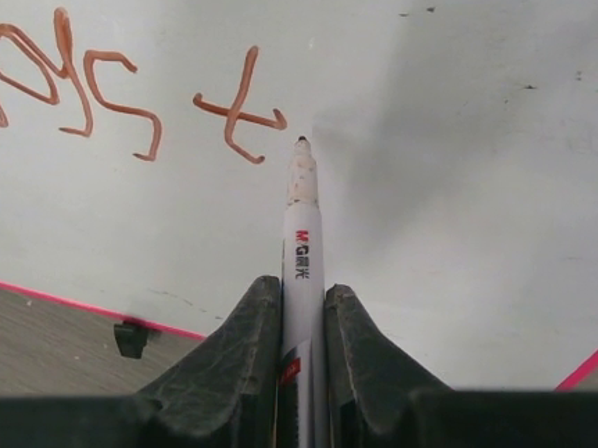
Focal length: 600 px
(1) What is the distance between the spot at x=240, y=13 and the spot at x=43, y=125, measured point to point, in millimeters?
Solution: Approximately 108 millimeters.
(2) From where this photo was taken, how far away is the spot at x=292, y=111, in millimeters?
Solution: Approximately 189 millimeters.
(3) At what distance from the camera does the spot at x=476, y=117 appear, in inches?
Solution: Approximately 6.7 inches.
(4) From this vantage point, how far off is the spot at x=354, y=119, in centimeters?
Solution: Approximately 18.4 centimeters.
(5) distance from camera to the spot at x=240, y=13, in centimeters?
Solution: Approximately 16.3 centimeters.
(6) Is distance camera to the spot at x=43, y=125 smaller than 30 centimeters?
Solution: Yes.
